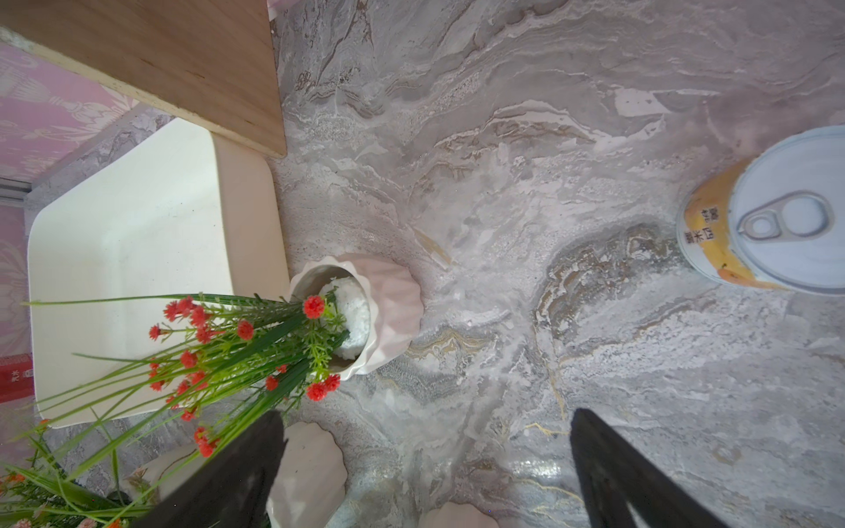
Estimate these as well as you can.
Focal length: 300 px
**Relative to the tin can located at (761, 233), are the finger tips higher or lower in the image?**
lower

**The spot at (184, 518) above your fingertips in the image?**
no

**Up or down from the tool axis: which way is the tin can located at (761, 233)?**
up

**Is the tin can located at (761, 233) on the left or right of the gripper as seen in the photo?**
right

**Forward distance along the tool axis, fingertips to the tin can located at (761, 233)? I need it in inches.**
3.0

